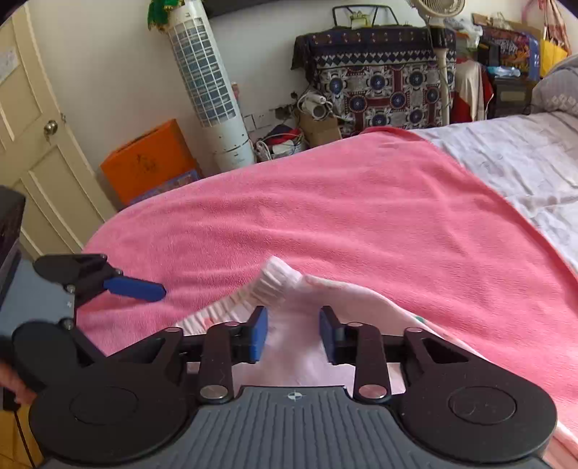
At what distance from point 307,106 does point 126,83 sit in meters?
0.895

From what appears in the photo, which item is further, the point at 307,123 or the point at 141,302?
the point at 307,123

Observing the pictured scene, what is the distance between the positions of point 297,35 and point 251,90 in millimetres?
370

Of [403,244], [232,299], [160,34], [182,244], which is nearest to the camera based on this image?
[232,299]

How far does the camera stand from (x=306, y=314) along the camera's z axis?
160 mm

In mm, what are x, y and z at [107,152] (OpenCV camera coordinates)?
(-990, -509, 1114)

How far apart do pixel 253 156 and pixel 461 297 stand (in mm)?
1142

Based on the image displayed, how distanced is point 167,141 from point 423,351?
1288 millimetres

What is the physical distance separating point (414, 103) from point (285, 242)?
1243 mm

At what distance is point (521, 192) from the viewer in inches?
8.81

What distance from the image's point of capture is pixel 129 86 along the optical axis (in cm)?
94.0

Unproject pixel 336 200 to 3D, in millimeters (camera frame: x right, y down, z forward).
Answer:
(41, -46, 257)

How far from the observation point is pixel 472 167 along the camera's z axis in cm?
26.2

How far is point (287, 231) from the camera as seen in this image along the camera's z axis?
241 millimetres

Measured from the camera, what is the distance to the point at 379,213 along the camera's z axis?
9.44 inches

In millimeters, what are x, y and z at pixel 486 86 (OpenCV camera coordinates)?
(1033, -871, 982)

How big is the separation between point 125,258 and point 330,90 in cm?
107.8

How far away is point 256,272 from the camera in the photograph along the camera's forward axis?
0.217 metres

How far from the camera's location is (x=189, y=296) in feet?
0.697

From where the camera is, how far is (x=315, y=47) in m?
0.871

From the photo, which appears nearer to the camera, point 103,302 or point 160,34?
point 103,302

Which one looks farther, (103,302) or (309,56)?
(309,56)

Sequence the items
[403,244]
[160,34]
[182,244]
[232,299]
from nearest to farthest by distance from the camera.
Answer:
[232,299], [403,244], [182,244], [160,34]
